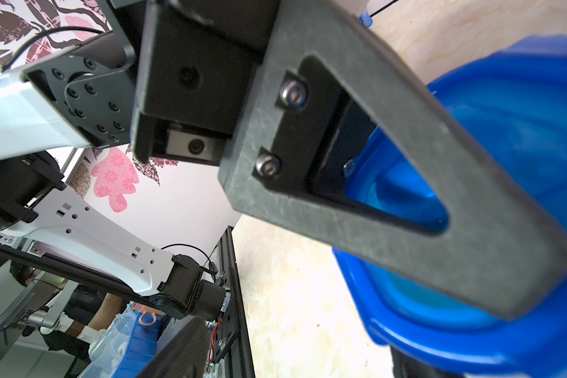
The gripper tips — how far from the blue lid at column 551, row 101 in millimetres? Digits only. 102
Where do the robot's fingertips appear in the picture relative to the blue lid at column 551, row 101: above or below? below
